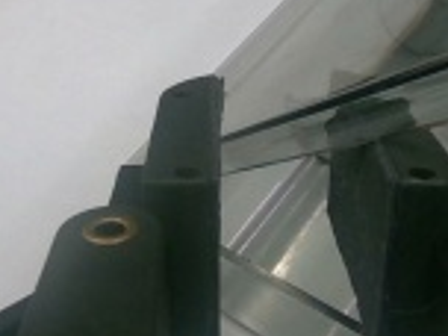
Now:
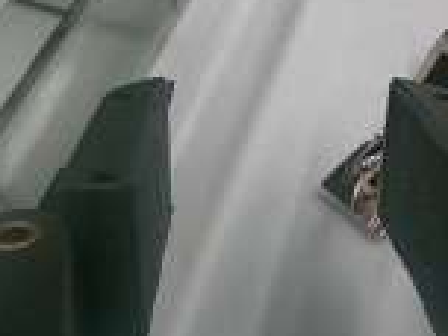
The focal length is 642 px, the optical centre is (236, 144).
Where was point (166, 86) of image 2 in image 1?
on the gripper
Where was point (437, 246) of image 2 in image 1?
on the gripper
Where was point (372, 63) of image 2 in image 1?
out of view
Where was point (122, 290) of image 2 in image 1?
on the gripper
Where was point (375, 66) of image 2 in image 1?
out of view
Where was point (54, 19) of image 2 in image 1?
out of view
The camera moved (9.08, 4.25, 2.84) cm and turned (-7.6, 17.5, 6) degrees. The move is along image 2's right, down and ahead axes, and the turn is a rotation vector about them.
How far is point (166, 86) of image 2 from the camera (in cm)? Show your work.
In image 1: it moves with the camera, so can't triangulate
Estimated depth: about 10.6 cm
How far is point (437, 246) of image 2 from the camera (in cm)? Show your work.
In image 1: it moves with the camera, so can't triangulate
Estimated depth: about 8.2 cm
